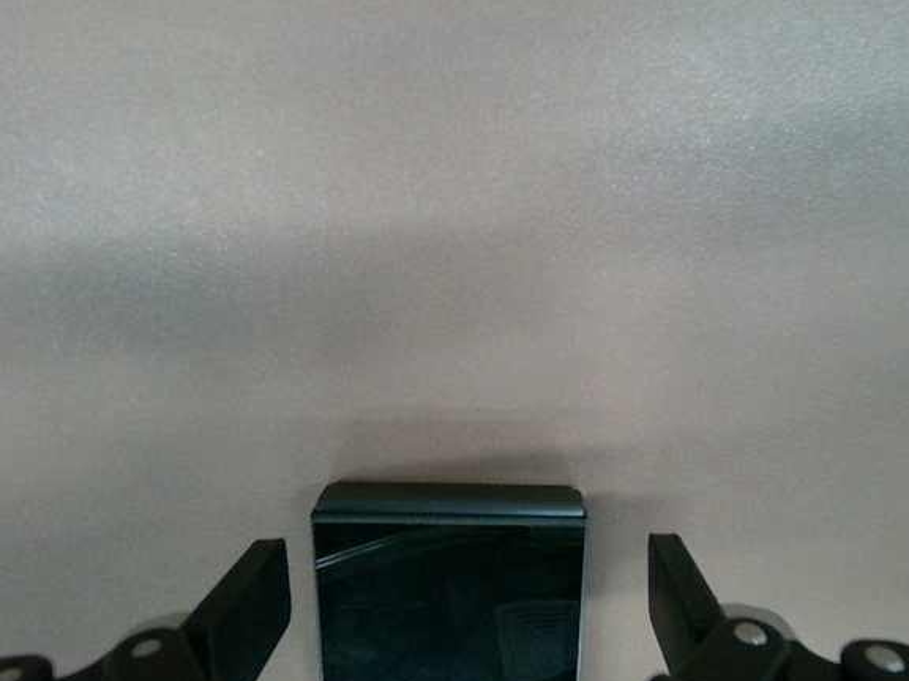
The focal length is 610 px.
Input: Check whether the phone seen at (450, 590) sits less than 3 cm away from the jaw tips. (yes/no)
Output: Yes
